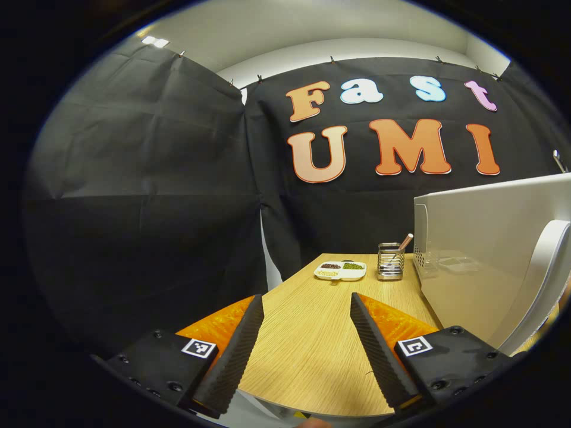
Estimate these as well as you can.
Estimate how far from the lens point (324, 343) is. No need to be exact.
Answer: 227 mm.
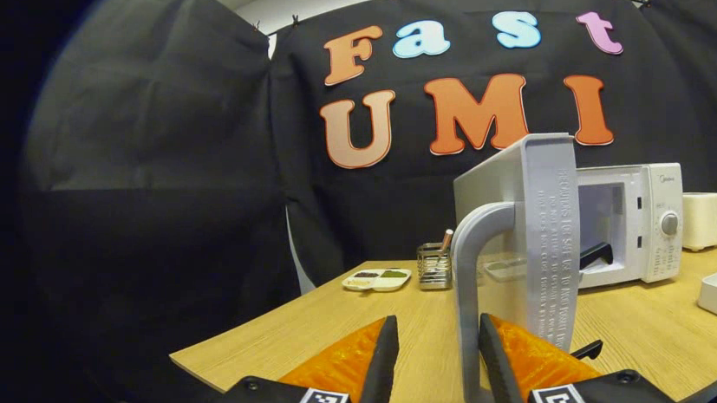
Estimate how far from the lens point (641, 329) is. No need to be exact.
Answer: 171 mm.
